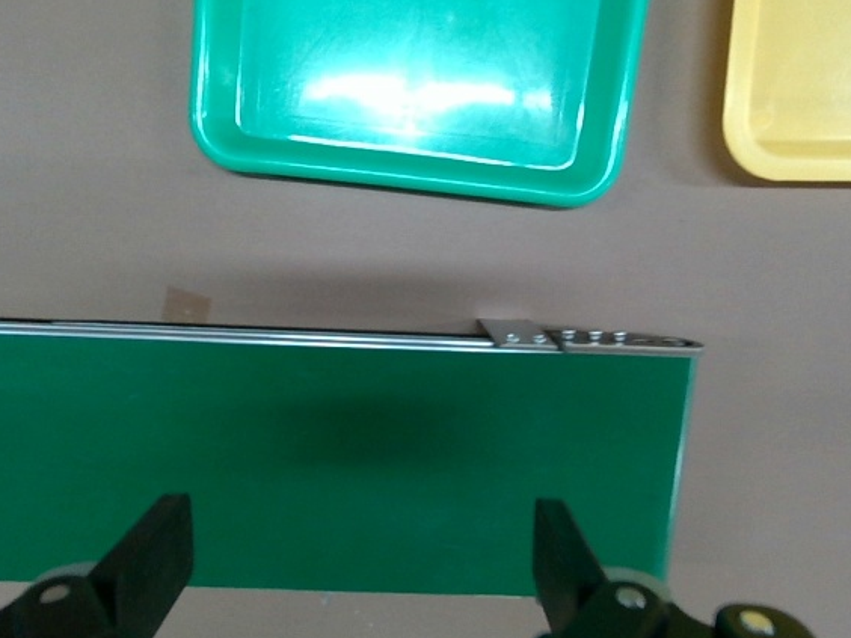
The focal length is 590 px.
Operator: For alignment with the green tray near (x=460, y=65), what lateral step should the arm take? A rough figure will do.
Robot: Right by 5 cm
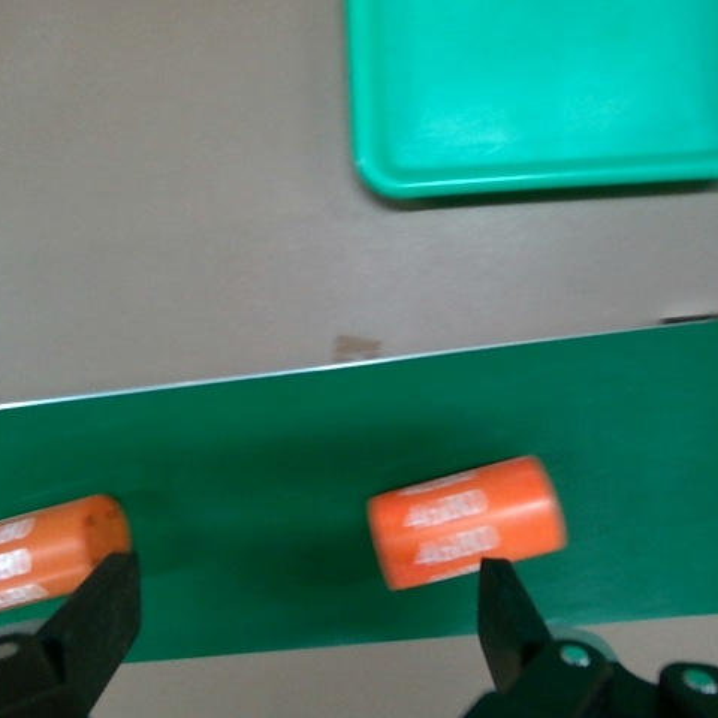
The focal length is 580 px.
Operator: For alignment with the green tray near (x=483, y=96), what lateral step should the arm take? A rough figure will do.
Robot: Right by 9 cm
